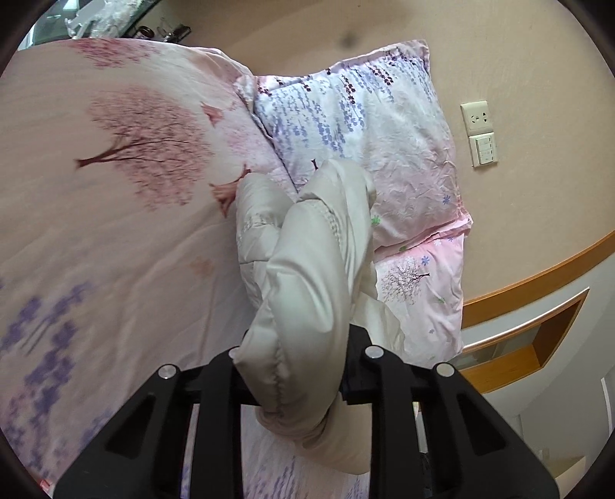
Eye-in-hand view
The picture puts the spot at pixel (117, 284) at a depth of 11 cm.
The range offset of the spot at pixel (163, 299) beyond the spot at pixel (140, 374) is 4 cm.
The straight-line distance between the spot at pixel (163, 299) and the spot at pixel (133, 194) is 8 cm.
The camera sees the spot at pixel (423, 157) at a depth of 42 cm.
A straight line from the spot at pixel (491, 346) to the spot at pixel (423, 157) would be 193 cm long.
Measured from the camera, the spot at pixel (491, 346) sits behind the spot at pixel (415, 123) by 102 cm.
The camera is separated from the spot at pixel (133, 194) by 13 cm.
